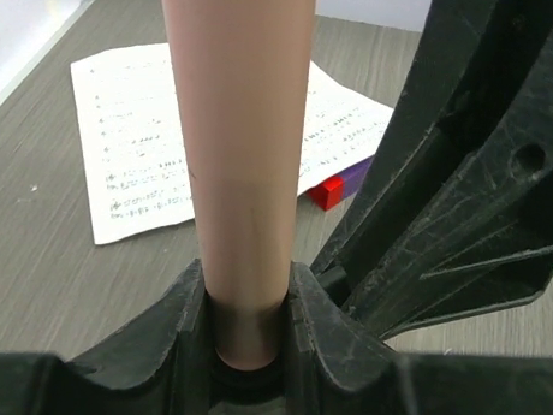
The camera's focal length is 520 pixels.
* **the spot at pixel (126, 361) z-depth:** 0.08m
* **the spot at pixel (122, 282) z-depth:** 0.46m
* **the spot at pixel (206, 320) z-depth:** 0.12m
* **the spot at pixel (398, 272) z-depth:** 0.15m
* **the spot at pixel (13, 312) z-depth:** 0.44m
